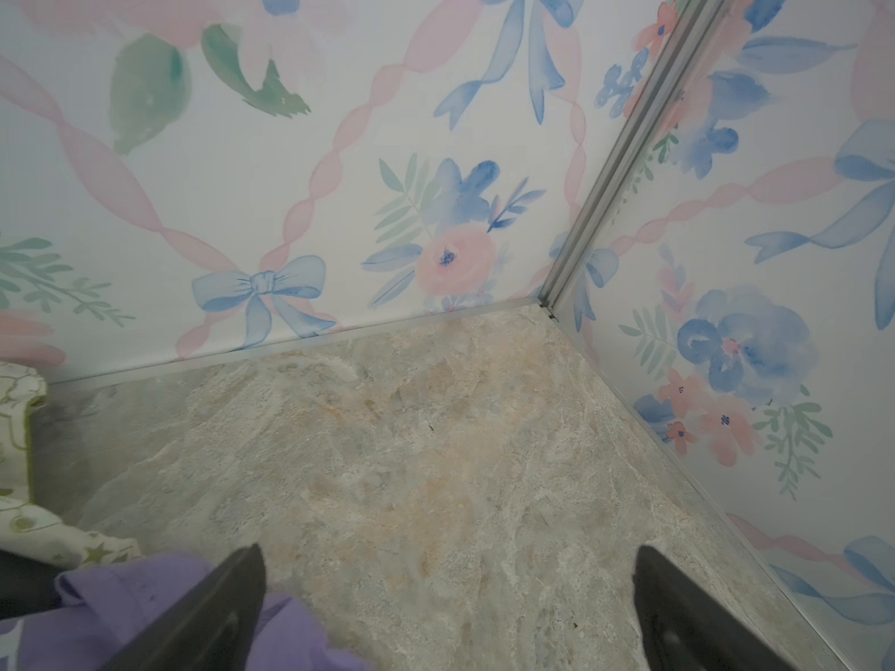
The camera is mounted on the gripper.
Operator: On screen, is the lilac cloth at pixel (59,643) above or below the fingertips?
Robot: below
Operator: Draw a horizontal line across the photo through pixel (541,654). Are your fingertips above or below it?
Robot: above
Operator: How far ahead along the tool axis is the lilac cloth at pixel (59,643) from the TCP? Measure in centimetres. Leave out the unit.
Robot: 6.2
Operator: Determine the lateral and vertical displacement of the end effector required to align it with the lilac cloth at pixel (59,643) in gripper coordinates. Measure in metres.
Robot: left by 0.215, down by 0.146
